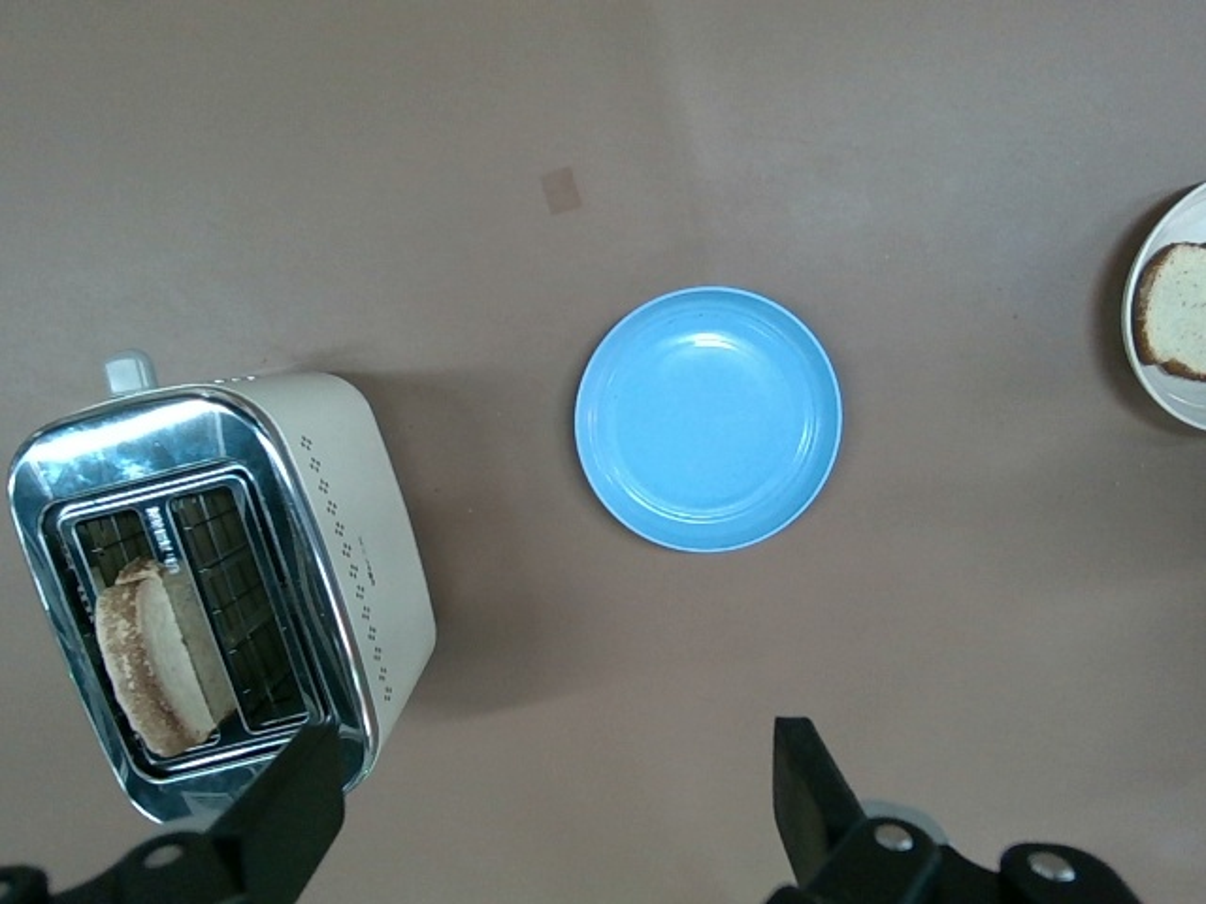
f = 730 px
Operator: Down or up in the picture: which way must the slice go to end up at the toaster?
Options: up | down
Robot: down
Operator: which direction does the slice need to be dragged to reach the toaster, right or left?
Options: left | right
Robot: left
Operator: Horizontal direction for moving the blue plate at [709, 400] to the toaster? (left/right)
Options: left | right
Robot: left
